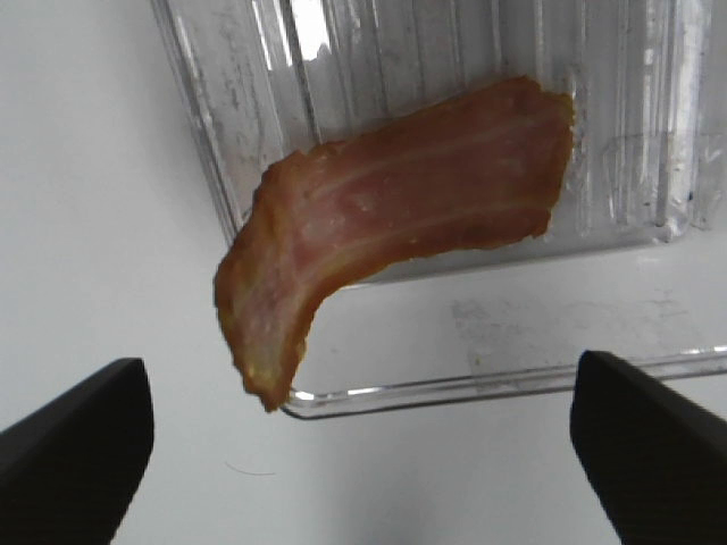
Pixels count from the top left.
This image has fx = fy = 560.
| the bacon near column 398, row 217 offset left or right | 1.2 cm to the right. |
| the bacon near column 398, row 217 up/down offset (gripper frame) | 2.2 cm up. |
